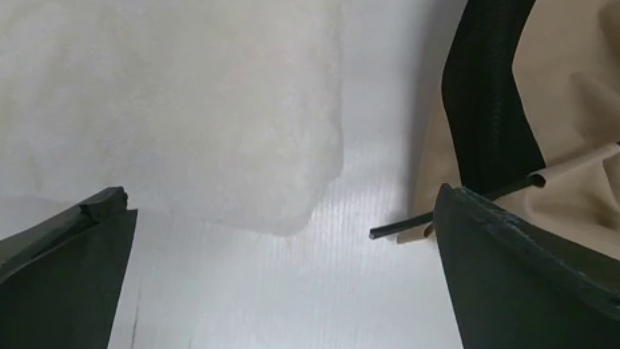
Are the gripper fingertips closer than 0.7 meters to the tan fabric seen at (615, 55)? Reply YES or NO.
YES
